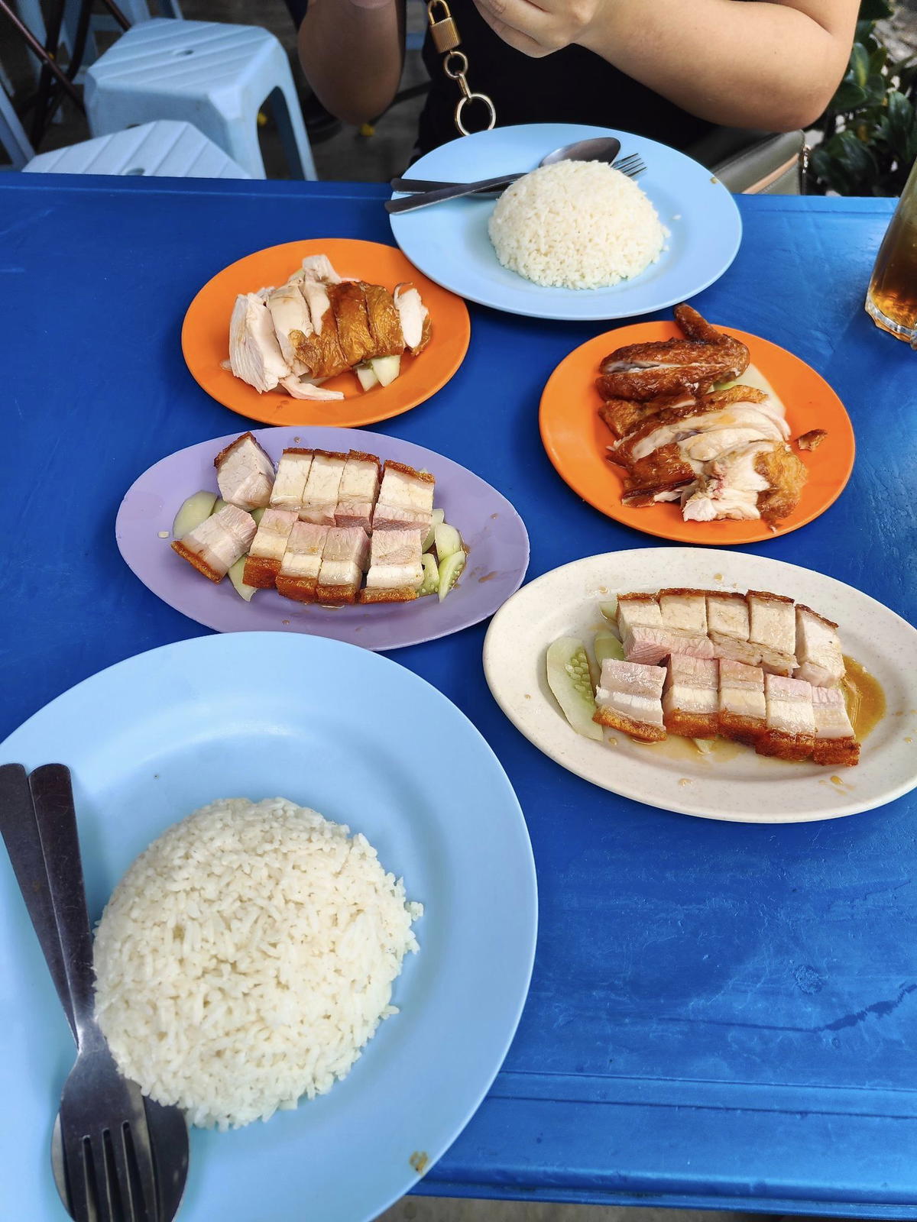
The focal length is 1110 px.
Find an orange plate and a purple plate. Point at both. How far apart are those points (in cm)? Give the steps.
Orange plate: at (665, 521), depth ≈ 62.3 cm
Purple plate: at (339, 622), depth ≈ 58.0 cm
Offset across the image ≈ 18.7 cm
Depth offset = 62.3 - 58.0 = 4.3 cm
Total distance = sqrt(offset across the image^2 + depth offset^2) = sqrt(18.7^2 + 4.3^2) = 19.2 cm
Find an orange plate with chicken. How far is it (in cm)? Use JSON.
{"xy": [697, 433], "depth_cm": 64.9}
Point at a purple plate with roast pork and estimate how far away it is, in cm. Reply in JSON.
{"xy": [324, 538], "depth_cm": 58.9}
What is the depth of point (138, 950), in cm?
45.1
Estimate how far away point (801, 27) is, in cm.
81.0
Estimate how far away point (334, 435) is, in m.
0.648
